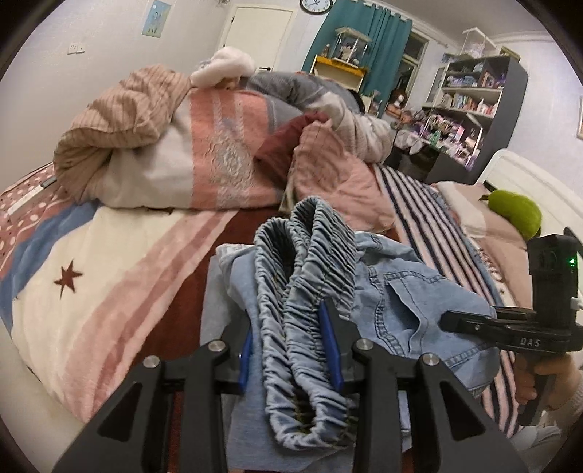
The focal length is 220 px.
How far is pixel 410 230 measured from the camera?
0.588 m

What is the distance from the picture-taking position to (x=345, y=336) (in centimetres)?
8.3

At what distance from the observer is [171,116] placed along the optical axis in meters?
0.296

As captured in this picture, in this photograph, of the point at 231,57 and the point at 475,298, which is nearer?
the point at 475,298

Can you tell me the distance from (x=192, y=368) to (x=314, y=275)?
0.248 feet

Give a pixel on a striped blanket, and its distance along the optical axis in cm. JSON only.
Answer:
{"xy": [120, 276], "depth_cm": 20.2}

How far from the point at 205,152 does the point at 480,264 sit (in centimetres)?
91.3

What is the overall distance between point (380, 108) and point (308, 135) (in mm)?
2700

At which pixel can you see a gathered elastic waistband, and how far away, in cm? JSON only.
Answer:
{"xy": [309, 276], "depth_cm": 11.3}

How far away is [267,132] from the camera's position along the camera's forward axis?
392 millimetres

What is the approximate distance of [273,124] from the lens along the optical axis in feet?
1.303

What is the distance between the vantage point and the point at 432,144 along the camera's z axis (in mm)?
1375

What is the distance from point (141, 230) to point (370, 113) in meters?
2.828

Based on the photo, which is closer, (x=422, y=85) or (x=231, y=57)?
(x=231, y=57)

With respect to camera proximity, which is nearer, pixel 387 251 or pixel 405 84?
pixel 387 251

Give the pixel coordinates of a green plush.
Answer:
[517,211]

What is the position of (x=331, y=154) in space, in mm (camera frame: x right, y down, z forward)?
(76, -165, 379)

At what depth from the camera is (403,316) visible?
160 millimetres

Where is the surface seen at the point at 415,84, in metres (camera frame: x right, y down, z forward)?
(1.685, -2.154, 2.050)

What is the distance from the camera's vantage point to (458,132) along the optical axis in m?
1.531
